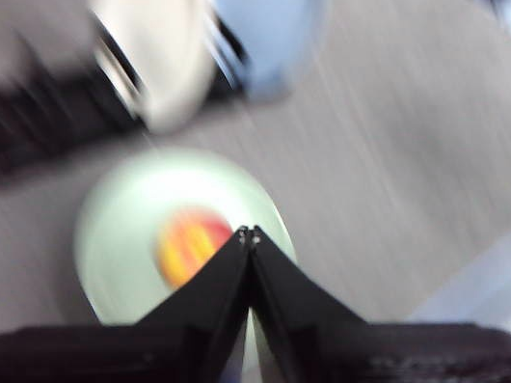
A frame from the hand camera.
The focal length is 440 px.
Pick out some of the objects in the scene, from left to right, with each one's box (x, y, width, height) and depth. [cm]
light green plate: [74, 149, 221, 175]; 43.6 cm
red and yellow apple: [156, 208, 76, 80]; 37.3 cm

